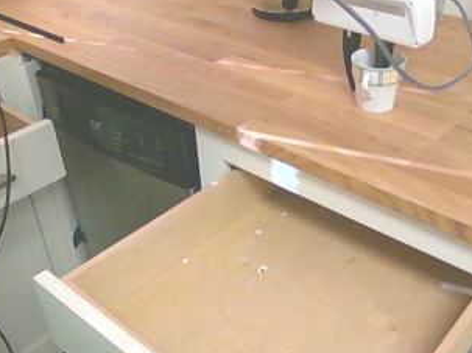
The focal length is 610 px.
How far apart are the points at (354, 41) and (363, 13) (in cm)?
5.5
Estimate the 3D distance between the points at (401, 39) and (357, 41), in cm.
9.5
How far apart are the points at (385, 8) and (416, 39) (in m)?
0.07
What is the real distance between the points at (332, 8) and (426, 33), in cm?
15.8
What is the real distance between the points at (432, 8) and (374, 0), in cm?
8.3
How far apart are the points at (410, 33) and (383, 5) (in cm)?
5.7
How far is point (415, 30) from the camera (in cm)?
81.9
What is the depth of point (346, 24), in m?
0.90
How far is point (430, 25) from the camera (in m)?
0.83
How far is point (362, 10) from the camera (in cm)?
87.4
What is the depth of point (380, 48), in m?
0.88
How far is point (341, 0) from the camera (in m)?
0.90
